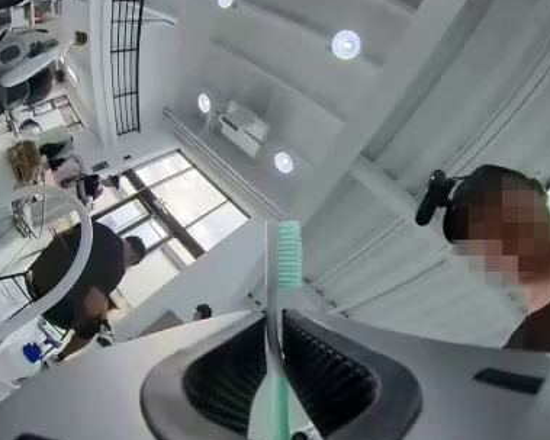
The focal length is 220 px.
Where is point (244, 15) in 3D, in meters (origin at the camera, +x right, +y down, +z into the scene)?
(-0.767, -5.072, 4.146)

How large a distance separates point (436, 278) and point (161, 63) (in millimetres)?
7326

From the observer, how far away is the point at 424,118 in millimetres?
1217

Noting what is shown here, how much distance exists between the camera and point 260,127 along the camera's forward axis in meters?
4.936

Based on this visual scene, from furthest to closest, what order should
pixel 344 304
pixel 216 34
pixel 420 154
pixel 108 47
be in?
pixel 216 34, pixel 108 47, pixel 344 304, pixel 420 154

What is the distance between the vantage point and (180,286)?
4027 mm

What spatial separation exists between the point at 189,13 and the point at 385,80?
6.198 metres

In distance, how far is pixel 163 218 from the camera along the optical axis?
4971 mm

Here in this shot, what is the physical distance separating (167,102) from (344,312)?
7193 millimetres

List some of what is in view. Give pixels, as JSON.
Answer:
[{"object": "toothbrush", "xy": [280, 411]}]

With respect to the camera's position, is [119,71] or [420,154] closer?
[420,154]

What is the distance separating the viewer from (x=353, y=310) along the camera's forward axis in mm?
2687

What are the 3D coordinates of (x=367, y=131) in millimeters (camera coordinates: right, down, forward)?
(601, -569, 1285)

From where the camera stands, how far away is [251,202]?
5794 millimetres

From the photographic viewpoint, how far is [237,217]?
18.787 ft

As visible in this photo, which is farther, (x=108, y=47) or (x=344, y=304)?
(x=108, y=47)

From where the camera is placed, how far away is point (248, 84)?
5200 mm

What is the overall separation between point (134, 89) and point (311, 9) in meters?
4.785
